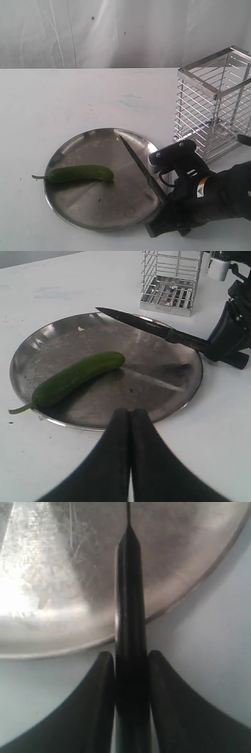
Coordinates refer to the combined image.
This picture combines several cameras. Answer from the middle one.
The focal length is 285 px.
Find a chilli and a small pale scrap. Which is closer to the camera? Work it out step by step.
Chilli: at (77, 377), depth ≈ 35.5 cm
Small pale scrap: at (81, 329), depth ≈ 45.8 cm
Compare the depths: 35.5 < 45.8
Closer to the camera: chilli
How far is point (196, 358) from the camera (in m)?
0.394
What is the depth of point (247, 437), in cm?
30.7
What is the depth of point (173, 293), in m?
0.612
